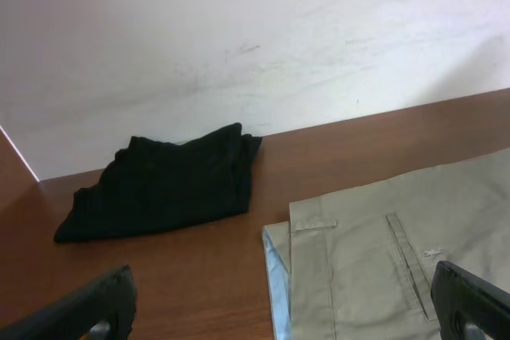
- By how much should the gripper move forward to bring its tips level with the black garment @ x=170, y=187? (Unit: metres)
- 0.352 meters
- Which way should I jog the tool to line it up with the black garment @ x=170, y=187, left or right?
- Left
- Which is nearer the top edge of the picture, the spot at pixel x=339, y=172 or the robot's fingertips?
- The spot at pixel x=339, y=172
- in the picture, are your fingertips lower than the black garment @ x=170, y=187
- Yes
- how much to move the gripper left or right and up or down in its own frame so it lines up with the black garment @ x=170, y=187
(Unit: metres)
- 0.183 meters to the left / 0.163 meters down
